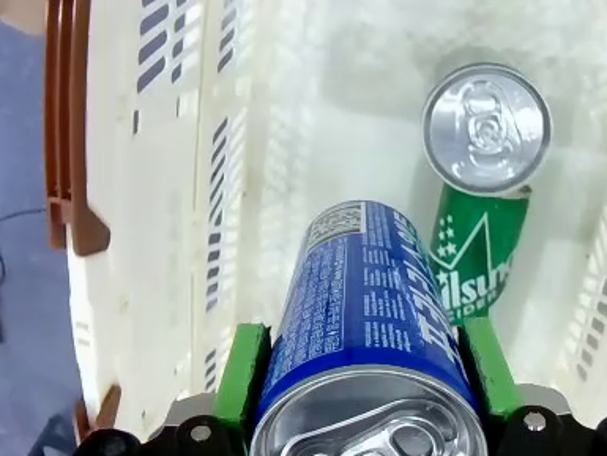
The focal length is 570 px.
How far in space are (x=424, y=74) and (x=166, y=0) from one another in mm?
174

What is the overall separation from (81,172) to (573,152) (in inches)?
11.12

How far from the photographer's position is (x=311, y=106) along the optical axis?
0.357 m

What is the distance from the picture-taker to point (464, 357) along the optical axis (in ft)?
0.449

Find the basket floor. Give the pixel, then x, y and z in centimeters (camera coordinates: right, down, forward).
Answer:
(338, 27), at (2.0, -12.3, 33.6)

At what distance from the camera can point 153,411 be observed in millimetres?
285

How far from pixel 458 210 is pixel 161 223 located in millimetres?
160

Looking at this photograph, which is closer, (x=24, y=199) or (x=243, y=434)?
(x=243, y=434)

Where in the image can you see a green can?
[483, 194]

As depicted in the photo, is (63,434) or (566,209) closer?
(566,209)

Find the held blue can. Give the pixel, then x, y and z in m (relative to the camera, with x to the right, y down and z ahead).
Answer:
(360,327), at (0.012, 0.021, 0.121)

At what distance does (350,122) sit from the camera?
35.5 centimetres

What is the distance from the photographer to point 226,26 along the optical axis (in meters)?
0.290

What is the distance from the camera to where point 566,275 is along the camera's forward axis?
352 mm

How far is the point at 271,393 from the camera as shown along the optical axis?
113 mm

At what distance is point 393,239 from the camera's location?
0.578ft

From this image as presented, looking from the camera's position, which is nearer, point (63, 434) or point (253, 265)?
point (253, 265)

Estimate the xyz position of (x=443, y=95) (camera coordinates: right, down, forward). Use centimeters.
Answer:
(5.4, -5.1, 21.2)

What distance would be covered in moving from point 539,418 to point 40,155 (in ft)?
5.226

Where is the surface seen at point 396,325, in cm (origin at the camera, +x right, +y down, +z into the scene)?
(2.0, 2.1, 12.2)
